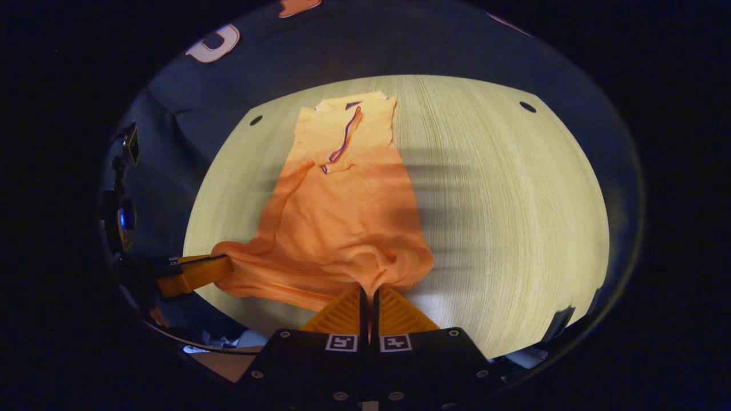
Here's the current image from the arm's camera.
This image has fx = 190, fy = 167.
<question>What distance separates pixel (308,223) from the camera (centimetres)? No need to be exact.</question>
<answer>25 centimetres.</answer>
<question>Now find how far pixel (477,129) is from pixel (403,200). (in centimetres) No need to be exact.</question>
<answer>23 centimetres.</answer>
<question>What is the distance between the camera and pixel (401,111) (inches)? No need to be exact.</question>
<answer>13 inches.</answer>
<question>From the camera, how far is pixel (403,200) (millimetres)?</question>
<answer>242 millimetres.</answer>
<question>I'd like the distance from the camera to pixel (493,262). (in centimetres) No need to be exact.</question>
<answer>19 centimetres.</answer>
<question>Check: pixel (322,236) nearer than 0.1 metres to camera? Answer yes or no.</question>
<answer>No.</answer>
